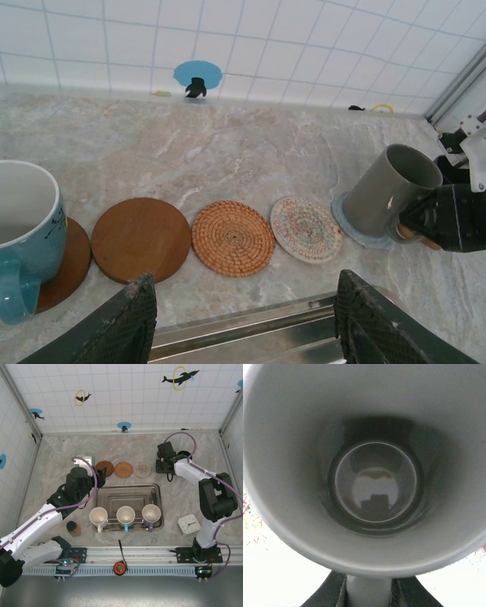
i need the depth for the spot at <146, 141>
Maybe 45.9 cm.

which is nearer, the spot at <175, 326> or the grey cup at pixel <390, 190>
The spot at <175, 326> is closer.

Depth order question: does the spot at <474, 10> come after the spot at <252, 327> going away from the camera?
yes

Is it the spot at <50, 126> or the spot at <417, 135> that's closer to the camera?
Should be the spot at <50, 126>.

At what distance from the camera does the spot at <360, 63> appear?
63.6 cm.

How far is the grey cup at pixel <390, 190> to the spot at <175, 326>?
About 29.5 cm.

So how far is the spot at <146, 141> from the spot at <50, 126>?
Best guess: 13.2 cm.

